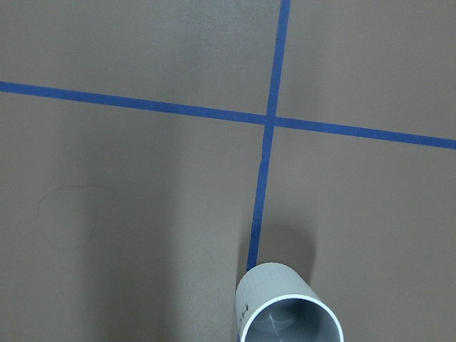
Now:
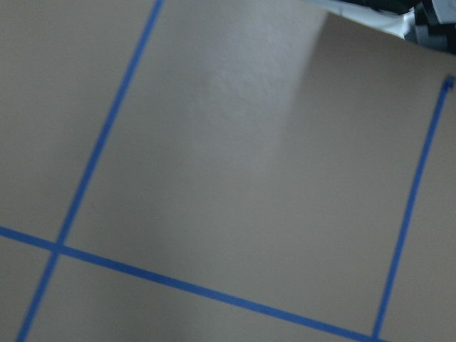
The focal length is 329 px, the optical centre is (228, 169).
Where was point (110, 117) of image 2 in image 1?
out of view
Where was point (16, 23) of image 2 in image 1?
out of view
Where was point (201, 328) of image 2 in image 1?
[49, 130]
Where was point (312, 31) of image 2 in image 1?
out of view
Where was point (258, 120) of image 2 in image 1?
out of view
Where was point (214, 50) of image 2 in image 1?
out of view
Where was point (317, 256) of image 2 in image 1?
[173, 30]
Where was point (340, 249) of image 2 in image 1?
[201, 16]
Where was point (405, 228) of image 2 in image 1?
out of view
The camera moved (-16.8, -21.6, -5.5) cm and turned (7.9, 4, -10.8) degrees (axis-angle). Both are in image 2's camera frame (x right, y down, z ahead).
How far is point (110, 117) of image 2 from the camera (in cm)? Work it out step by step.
Same point in image 1: out of view, so can't triangulate
Depth ~ 39.8 cm
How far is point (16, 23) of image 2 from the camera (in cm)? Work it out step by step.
Same point in image 1: out of view, so can't triangulate
Depth ~ 39.5 cm
